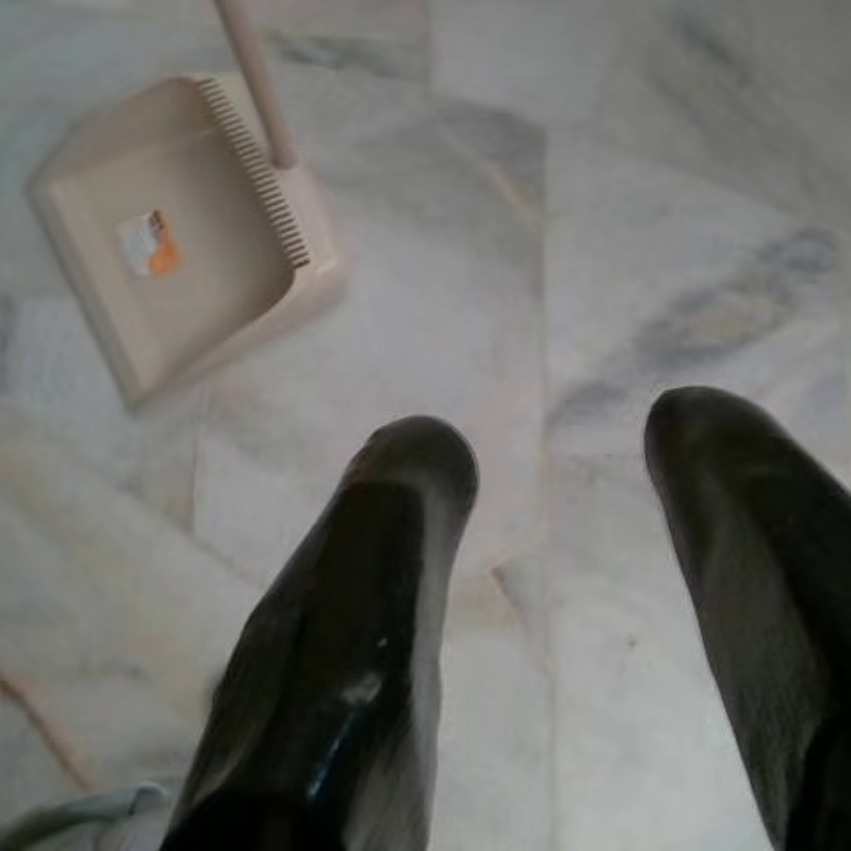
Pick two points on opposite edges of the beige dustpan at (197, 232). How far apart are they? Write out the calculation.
Physical size ≈ 27.0 cm
Edge pixels: (133, 96), (250, 345)
Size in pixels = sqrt((250 - 133)^2 + (345 - 96)^2) = 275 px
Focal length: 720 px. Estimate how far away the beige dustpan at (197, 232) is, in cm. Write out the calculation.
Distance = focal length * physical size / size in pixels = 720 * 27.0 / 275 = 70.7 cm
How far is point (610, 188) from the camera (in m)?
0.787
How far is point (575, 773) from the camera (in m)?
0.646
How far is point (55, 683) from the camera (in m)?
0.623
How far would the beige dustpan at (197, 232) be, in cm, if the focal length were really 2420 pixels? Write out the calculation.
Distance = focal length * physical size / size in pixels = 2420 * 27.0 / 275 = 237.6 cm
